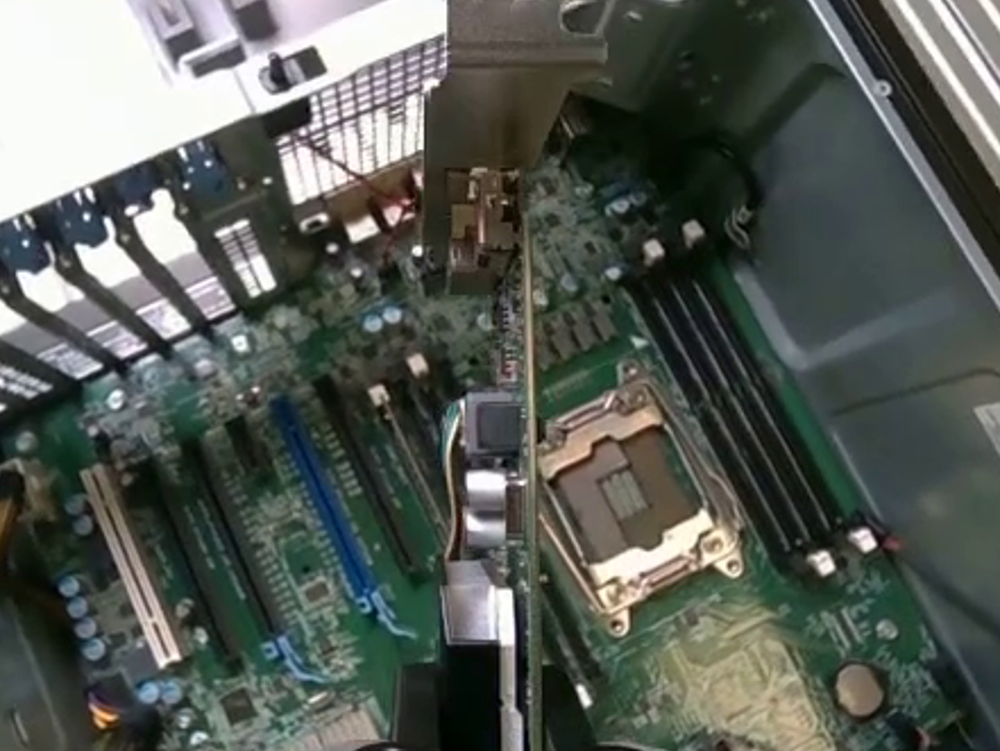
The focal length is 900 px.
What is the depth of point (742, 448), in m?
0.384
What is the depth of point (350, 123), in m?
0.317
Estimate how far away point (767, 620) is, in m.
0.373
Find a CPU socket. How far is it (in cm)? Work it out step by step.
Location: (638, 507)
Edges: (571, 413), (684, 580)
Span in pixels = sqrt((684 - 571)^2 + (580 - 413)^2) = 202 px
Actual span: about 8.4 cm
Distance = focal length * actual span / span in pixels = 900 * 8.4 / 202 = 37.4 cm
